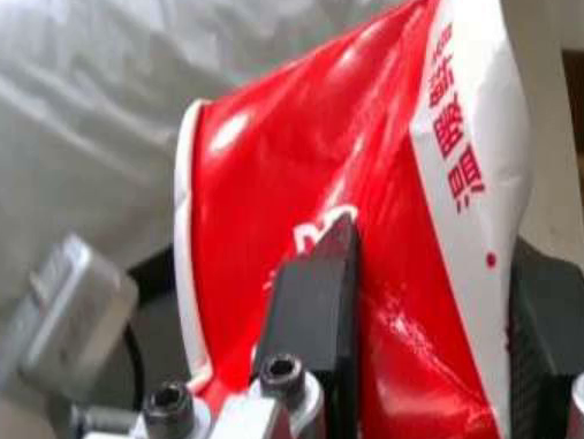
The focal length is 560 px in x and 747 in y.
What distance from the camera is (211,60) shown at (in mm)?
833

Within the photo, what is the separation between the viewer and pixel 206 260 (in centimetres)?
15.1

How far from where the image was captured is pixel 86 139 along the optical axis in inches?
30.96

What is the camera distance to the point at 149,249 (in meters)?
0.868

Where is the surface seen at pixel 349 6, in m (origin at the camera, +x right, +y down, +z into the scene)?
(0.096, -0.261, 0.924)

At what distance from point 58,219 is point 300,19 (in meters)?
0.409

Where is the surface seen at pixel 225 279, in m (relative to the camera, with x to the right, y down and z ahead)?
(-0.017, 0.012, 0.148)

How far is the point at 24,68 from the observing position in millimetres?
751

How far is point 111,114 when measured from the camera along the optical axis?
0.793 metres

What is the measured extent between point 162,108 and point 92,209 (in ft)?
0.457

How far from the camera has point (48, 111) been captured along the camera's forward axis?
765mm

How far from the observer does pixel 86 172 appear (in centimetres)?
79.1

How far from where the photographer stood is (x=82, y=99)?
780 mm

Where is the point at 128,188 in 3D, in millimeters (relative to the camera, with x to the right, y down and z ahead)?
(-222, -31, 815)

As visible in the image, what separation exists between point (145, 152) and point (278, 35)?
0.236 metres

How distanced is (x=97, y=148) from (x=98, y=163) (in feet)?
0.049
